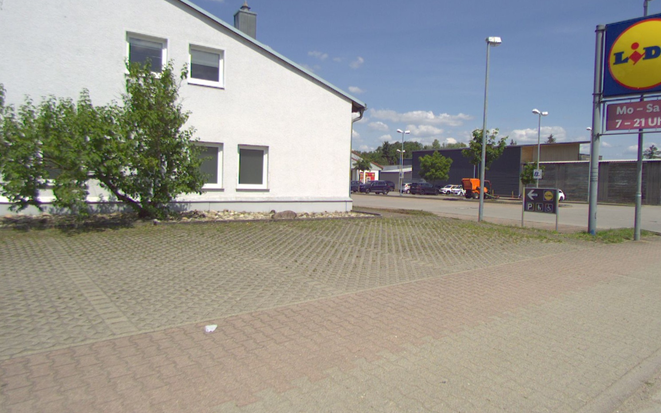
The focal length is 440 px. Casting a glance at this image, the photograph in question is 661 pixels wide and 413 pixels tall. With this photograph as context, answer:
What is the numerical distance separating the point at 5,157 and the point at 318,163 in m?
9.01

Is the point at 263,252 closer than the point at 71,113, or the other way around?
the point at 263,252

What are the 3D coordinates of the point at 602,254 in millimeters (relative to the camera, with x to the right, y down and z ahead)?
(5506, 944, 8702)

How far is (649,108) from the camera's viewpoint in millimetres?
10985

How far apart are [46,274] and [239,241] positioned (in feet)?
11.0

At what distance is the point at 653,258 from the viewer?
28.2 feet

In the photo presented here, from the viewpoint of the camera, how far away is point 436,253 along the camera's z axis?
27.0ft

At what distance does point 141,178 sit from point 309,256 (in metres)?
6.97

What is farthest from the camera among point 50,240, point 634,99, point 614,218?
point 614,218

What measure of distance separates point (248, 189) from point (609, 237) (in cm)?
1032

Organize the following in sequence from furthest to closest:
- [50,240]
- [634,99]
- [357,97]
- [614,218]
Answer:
1. [614,218]
2. [357,97]
3. [634,99]
4. [50,240]

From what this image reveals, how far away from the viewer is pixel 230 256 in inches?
284

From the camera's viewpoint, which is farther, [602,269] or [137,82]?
[137,82]

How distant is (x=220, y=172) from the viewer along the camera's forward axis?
537 inches

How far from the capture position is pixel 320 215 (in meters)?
14.0

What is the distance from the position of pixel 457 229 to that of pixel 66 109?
9645 mm

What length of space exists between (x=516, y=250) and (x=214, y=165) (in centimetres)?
897

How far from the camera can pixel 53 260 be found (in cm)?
652

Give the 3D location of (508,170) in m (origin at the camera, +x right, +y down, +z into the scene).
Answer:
(27.03, -5.32, 65.58)

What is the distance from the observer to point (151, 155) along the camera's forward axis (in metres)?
10.6

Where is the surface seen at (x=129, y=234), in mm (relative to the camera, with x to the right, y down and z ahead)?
(-3935, 523, 8797)

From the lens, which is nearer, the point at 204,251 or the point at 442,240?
the point at 204,251

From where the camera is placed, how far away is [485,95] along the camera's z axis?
14.0 metres
